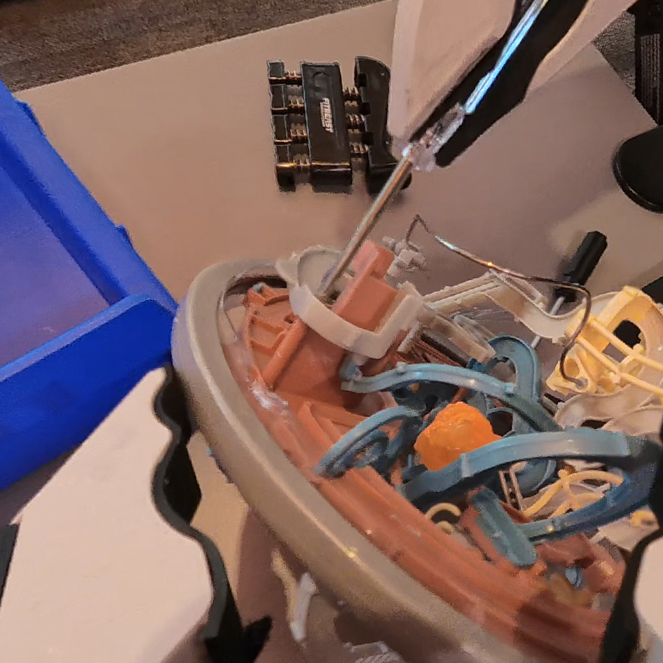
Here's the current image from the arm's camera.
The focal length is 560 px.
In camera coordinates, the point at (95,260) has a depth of 0.268m.
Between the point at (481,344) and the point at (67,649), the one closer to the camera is the point at (67,649).
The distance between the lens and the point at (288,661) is 0.239m.
